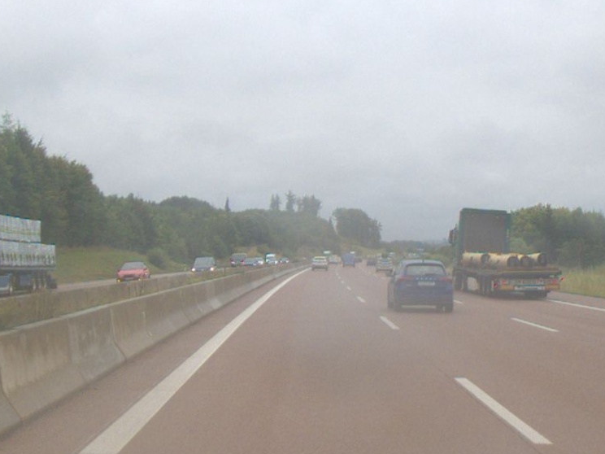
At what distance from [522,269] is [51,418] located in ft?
126

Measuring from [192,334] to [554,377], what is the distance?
407 inches

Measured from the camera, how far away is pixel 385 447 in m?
10.8

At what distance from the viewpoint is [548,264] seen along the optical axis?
4997cm

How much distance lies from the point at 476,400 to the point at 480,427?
2.35 metres

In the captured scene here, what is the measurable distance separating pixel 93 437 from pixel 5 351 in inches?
52.3

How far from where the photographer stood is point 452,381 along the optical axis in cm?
1660

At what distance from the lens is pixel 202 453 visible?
10204 millimetres

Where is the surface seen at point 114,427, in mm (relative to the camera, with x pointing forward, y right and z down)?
(11900, -1705, 1731)

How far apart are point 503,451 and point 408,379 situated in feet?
20.4

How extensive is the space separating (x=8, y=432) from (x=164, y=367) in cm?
719

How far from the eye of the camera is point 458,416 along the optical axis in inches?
511

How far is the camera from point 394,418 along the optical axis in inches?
500

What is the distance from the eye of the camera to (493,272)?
52.1 metres

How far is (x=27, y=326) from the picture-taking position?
47.3 feet

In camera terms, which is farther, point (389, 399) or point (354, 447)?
point (389, 399)

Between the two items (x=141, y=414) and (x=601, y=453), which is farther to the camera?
(x=141, y=414)

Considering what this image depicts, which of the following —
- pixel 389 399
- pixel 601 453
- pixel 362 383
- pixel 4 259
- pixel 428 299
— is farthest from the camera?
pixel 4 259

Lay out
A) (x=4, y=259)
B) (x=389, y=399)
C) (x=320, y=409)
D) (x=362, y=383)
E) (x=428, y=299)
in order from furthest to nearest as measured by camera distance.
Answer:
(x=4, y=259), (x=428, y=299), (x=362, y=383), (x=389, y=399), (x=320, y=409)

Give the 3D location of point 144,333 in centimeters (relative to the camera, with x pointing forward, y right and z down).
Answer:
(2158, -259, 168)

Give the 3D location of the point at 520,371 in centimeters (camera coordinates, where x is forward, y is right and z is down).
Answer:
(1818, 303, 191)

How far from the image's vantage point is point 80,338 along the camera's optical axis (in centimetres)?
1579

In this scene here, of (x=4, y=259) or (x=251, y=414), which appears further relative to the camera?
(x=4, y=259)
